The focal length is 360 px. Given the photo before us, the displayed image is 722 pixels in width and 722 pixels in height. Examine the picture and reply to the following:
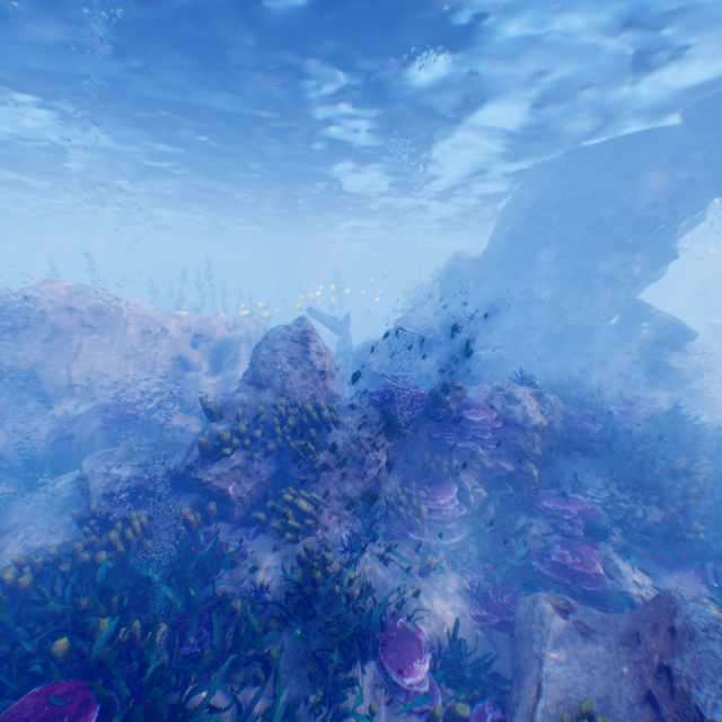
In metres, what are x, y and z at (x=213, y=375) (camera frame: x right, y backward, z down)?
(-5.76, -14.13, 0.55)

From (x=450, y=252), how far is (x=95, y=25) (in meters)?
57.7

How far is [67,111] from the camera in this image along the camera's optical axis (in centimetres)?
1515

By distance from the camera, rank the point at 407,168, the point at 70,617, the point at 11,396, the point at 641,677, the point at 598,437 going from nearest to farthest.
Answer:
1. the point at 641,677
2. the point at 70,617
3. the point at 598,437
4. the point at 11,396
5. the point at 407,168

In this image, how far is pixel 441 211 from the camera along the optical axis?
31953 millimetres

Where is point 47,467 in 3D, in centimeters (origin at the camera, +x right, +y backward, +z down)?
(-833, -960, 284)

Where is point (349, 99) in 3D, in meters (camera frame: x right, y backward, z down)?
(-0.45, -13.77, -9.96)

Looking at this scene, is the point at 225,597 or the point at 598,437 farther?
the point at 598,437

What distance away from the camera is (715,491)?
28.9 ft

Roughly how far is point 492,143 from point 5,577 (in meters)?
21.8

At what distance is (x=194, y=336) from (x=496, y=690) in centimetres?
1542

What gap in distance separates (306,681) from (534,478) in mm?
6118

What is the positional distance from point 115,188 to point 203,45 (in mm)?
21311

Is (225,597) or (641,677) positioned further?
(225,597)

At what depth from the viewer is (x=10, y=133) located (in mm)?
17531

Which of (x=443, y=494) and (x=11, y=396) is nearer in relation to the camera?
(x=443, y=494)

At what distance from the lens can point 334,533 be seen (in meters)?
7.36

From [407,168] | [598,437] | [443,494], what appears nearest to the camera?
[443,494]

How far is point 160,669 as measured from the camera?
14.0 ft

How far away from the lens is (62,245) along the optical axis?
213ft

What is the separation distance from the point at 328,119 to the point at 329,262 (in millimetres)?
38909

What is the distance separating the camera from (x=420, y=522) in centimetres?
715

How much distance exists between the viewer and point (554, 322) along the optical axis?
63.8 ft
